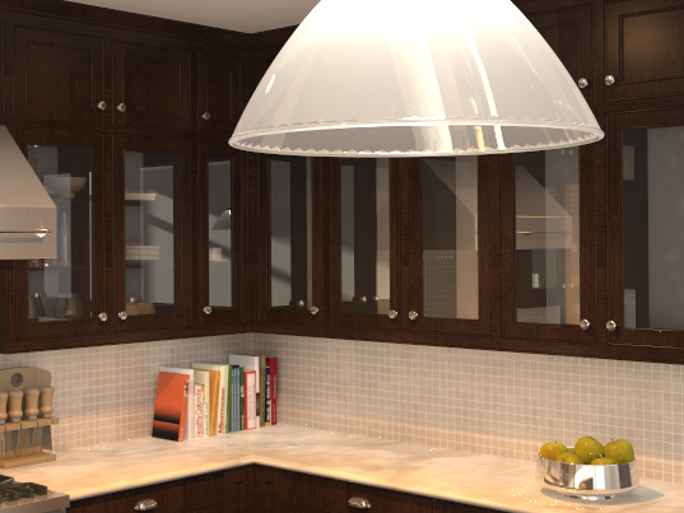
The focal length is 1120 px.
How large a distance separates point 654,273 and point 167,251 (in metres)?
1.82

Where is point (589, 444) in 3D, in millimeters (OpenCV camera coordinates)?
(770, 590, 3624)

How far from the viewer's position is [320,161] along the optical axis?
14.6ft

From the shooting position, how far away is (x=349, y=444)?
14.8ft

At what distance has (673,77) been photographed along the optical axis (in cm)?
353

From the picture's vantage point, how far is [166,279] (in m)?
4.35

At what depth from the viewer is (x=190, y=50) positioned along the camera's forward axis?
14.5 ft

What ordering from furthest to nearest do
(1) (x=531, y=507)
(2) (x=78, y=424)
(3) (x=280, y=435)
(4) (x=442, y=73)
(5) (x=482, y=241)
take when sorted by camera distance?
(3) (x=280, y=435) → (2) (x=78, y=424) → (5) (x=482, y=241) → (1) (x=531, y=507) → (4) (x=442, y=73)

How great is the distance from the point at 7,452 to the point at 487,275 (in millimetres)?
1856

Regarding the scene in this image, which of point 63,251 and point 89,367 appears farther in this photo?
point 89,367

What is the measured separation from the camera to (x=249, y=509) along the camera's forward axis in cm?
426

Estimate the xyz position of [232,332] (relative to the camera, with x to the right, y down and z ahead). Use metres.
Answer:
(-0.45, 0.31, 4.62)

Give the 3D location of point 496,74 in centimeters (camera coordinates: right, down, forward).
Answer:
(11, -14, 86)

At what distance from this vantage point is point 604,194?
12.1 ft

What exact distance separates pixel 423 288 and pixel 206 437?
1179 millimetres

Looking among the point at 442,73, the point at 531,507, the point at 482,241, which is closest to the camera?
the point at 442,73

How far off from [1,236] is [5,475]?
940 mm

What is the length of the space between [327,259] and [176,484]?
1.06 m

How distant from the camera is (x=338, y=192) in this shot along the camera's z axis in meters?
4.39

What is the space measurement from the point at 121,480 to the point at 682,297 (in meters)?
1.91

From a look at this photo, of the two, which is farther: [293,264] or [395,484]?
[293,264]

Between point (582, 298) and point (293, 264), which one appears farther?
point (293, 264)

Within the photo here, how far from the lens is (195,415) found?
462cm
